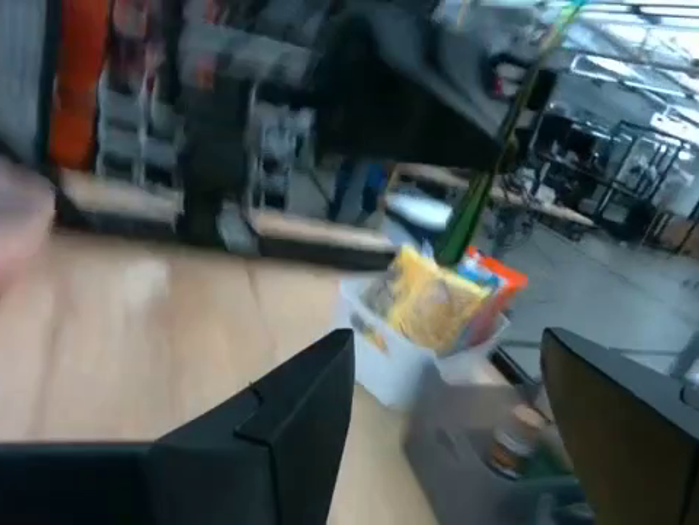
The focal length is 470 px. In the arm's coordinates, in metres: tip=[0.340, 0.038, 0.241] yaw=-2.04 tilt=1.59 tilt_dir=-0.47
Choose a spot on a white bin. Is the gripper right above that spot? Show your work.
White bin: at (399, 358)
Spot straight below the gripper: below the picture
Gap right in the picture ≈ 0.045 m
Gap up in the picture ≈ 0.302 m
Picture right, in the arm's axes = (cos(yaw), sin(yaw)) = (cos(-2.04), sin(-2.04)) = (-0.452, -0.892)
Picture up, in the arm's axes = (-sin(yaw), cos(yaw)) = (0.892, -0.452)
Move = gap right × picture right + gap up × picture up = 0.045 × (-0.452, -0.892) + 0.302 × (0.892, -0.452) = (0.249, -0.177) m
New position = tip + move = (0.340, 0.038) + (0.249, -0.177) = (0.589, -0.139) m
Distance to move = √(0.249² + (-0.177)²) = 0.305 m
Lined up (within 0.02 m)? 0.305 ≥ 0.02, so no
